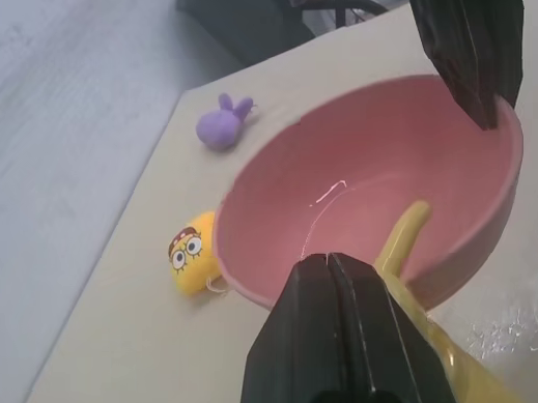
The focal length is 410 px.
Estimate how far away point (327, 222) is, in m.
0.217
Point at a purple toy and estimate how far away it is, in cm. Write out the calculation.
Location: (219, 127)
Edges: (209, 147), (232, 102)
Span in the image = sqrt((232 - 209)**2 + (147 - 102)**2) = 51 px
Actual span ~ 8.1 cm
Distance = focal length * actual span / span in the image = 410 * 8.1 / 51 = 65.1 cm
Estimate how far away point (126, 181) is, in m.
0.737
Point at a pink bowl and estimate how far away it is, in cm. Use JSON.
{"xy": [332, 183], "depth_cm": 22.3}
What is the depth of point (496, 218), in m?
0.130
